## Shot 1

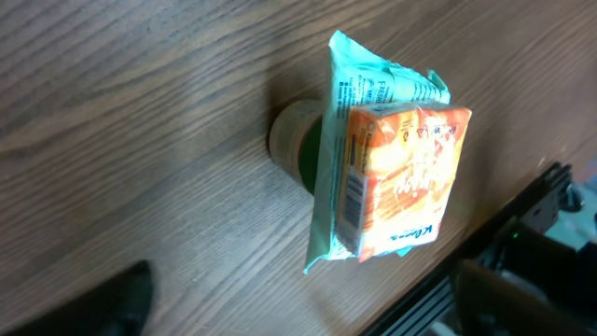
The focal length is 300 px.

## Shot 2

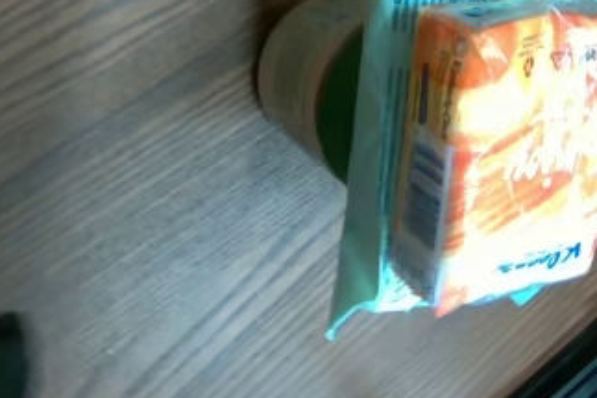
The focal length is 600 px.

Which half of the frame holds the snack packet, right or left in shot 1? right
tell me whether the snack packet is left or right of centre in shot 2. right
